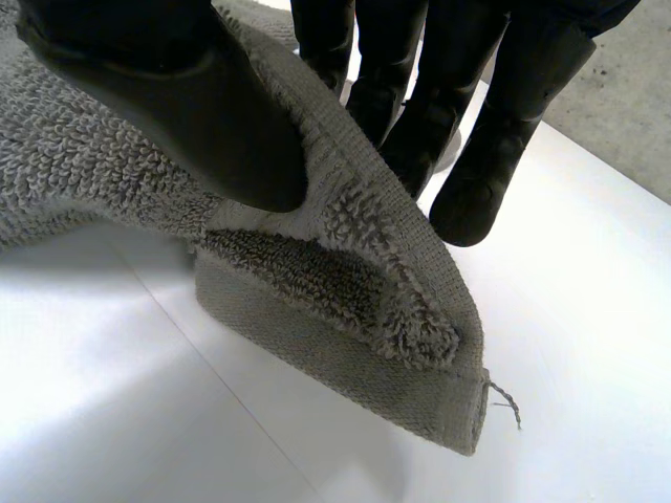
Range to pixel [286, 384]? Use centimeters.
19.8
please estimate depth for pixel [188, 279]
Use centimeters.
20.8
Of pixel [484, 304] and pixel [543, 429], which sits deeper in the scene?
pixel [484, 304]
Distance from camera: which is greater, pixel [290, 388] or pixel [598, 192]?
pixel [598, 192]
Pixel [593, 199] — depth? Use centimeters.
42.1
